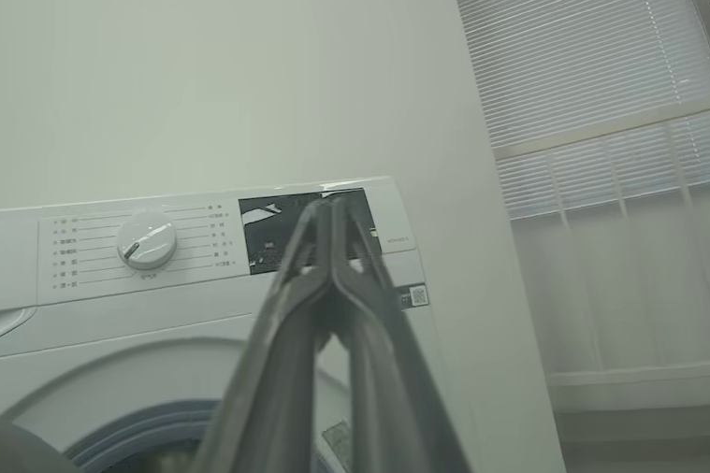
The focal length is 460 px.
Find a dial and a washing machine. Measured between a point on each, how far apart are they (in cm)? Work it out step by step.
Dial: pixel (148, 230), depth ≈ 44.3 cm
Washing machine: pixel (56, 317), depth ≈ 40.7 cm
Gap across the image ≈ 10.2 cm
Depth gap = 44.3 - 40.7 = 3.6 cm
Total distance = √(gap across the image² + depth gap²) = √(10.2² + 3.6²) = 10.8 cm
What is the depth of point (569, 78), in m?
1.699
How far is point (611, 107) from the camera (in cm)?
164.1
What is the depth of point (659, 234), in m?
1.587
